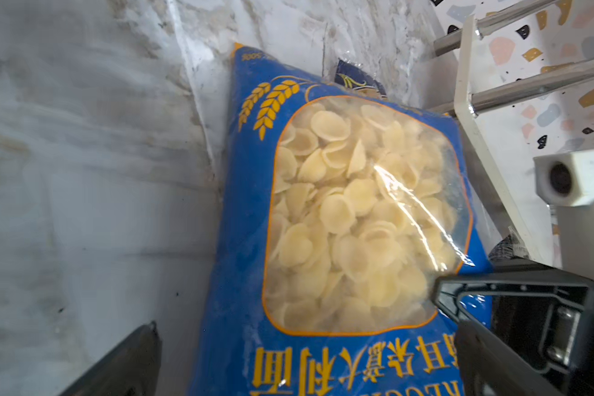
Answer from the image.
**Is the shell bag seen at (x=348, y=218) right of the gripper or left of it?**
It's right for the shell bag.

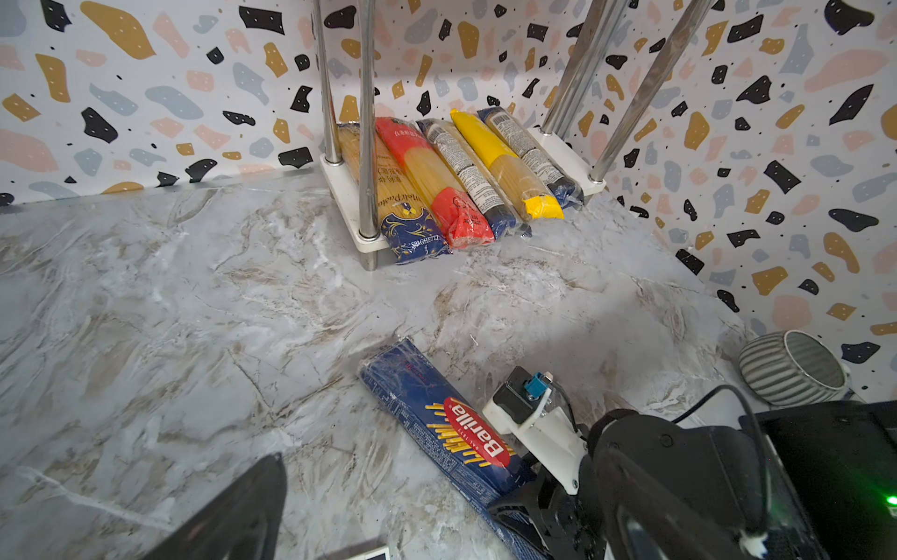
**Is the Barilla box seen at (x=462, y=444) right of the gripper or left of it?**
It's right for the Barilla box.

